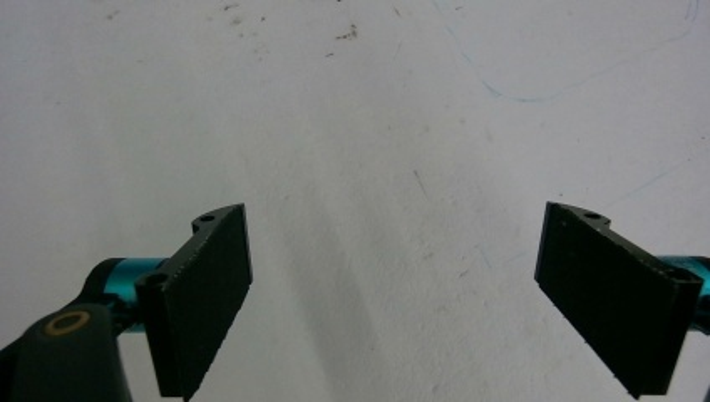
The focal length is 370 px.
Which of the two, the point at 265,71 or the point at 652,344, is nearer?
the point at 652,344

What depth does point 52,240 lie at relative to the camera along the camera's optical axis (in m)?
0.174

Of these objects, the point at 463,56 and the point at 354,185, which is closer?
the point at 354,185

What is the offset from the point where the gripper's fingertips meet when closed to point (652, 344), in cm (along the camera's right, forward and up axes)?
(4.5, -4.7, -1.9)

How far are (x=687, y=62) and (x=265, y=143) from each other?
273 mm

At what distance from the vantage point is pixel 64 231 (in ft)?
0.574

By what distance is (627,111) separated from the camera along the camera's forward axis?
222mm

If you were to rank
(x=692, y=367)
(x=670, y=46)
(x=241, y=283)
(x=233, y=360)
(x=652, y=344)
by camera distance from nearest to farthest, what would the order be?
(x=652, y=344) < (x=241, y=283) < (x=233, y=360) < (x=692, y=367) < (x=670, y=46)

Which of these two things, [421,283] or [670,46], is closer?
[421,283]

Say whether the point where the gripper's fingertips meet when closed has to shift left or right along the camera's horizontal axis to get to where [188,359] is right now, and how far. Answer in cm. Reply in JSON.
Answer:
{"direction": "left", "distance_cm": 4.0}

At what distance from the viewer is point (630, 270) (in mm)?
70

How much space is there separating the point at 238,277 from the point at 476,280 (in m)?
0.134

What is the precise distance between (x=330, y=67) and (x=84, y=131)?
0.134m

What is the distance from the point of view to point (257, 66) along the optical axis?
20.4cm

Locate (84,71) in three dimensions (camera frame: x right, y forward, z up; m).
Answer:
(-0.145, 0.194, 0.070)

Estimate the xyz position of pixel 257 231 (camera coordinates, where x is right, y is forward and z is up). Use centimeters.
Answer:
(-4.9, 18.4, -1.6)

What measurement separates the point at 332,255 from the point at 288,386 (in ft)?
0.209

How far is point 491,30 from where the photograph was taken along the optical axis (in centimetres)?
22.5

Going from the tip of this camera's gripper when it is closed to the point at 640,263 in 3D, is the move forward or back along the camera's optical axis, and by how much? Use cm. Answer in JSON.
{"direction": "back", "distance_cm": 4.5}

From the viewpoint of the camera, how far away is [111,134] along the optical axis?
18.8 centimetres

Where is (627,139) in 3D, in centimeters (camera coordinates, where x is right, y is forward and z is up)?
(16.4, 21.7, 3.7)

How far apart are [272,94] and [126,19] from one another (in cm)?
9.3

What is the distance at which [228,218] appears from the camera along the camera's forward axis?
3.59 inches

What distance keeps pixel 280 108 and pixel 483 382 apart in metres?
0.176

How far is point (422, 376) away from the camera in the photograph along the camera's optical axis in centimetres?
17.5

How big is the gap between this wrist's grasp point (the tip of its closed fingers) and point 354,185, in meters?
0.084

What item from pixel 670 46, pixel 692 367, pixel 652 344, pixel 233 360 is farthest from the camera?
pixel 670 46
